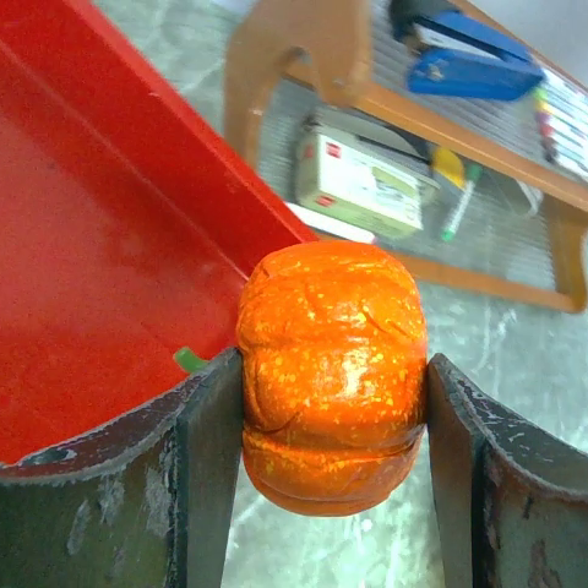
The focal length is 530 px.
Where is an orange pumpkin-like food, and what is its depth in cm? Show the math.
Position in the image: (330, 312)
Edges: (331, 241), (331, 515)
Apparent size = 515 - 241 = 274 px
True size ≈ 7.1 cm
Distance = focal length * true size / apparent size = 530 * 7.1 / 274 = 13.7 cm
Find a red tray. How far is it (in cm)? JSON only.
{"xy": [64, 226], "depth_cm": 33.4}
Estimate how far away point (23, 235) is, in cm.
31.9
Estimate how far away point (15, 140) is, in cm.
32.9
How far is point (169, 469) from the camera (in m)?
0.066
